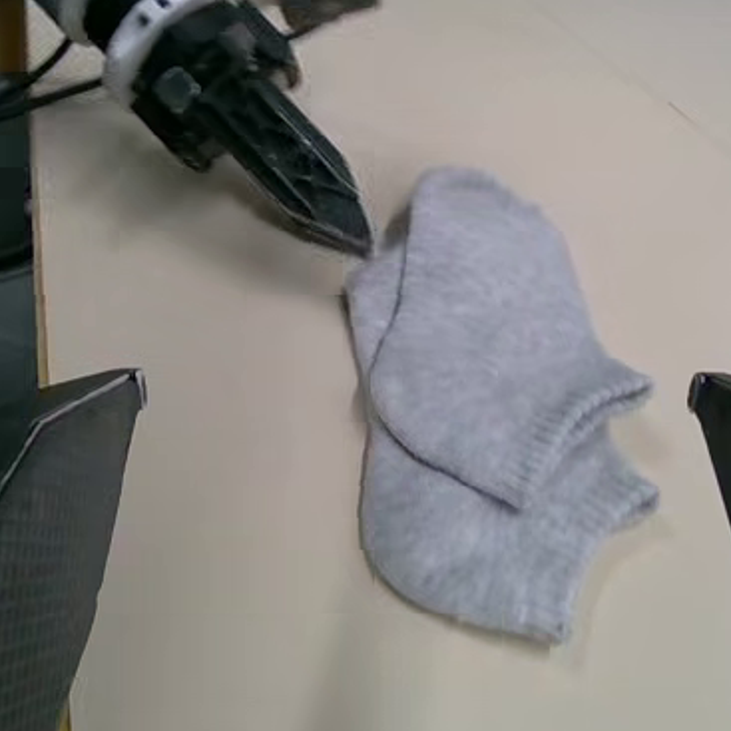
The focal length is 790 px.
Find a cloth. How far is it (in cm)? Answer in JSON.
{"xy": [496, 485], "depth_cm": 22.2}
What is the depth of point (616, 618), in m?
0.204
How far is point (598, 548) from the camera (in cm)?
22.1
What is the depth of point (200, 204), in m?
0.323
